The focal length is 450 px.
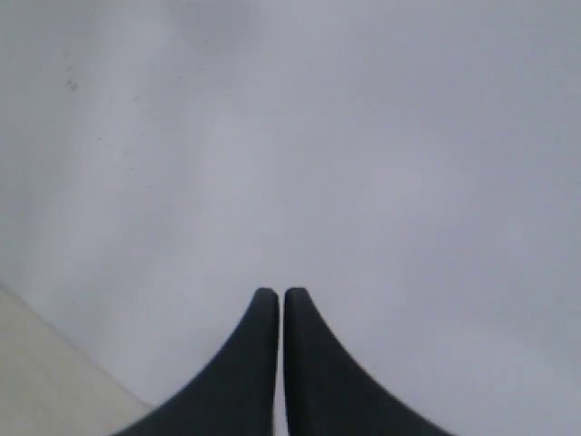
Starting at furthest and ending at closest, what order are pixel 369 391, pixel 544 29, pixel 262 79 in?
pixel 262 79
pixel 544 29
pixel 369 391

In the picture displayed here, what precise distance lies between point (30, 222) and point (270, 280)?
1.186 ft

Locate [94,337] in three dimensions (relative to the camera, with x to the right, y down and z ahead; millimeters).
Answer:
(-264, 187, 613)

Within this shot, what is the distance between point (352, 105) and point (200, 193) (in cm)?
20.4

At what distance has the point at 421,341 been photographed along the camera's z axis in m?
0.457

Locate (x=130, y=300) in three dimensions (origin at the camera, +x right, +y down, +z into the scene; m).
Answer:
(-0.206, 0.130, 0.583)

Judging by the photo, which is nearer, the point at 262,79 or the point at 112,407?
the point at 262,79

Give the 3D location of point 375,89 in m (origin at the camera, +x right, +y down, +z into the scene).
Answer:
(0.085, -0.109, 0.444)

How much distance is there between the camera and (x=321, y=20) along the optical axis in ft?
1.481

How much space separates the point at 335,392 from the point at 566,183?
0.410 meters

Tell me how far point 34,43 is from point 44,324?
387 millimetres

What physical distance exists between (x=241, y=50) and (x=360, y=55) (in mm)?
131

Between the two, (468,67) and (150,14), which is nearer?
(468,67)

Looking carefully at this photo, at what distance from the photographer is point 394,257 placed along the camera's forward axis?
45.4 centimetres

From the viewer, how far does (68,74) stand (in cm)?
57.1

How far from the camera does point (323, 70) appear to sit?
45.8cm

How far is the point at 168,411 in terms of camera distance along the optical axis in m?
0.064

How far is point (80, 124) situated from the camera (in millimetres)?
576

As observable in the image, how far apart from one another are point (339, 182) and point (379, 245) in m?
0.077

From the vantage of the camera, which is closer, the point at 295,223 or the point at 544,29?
the point at 544,29

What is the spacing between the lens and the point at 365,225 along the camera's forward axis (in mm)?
460

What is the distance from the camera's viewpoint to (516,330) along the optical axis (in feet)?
1.395

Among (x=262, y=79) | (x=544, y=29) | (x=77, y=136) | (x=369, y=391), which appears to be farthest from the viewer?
(x=77, y=136)
